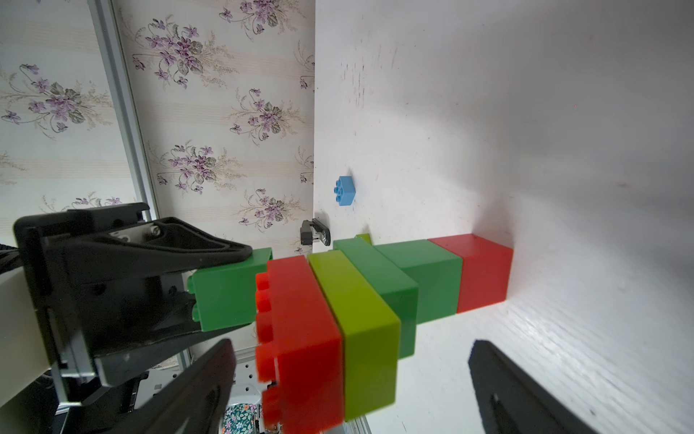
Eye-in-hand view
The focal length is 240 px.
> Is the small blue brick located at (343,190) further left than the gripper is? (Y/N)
Y
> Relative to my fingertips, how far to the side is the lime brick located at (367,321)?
right by 0.5 centimetres
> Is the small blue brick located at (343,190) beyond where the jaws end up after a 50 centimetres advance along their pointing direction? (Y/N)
N
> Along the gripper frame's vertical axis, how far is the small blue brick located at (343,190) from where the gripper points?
down by 4.5 centimetres
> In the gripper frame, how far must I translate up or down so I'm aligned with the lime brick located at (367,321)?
up by 2.4 centimetres
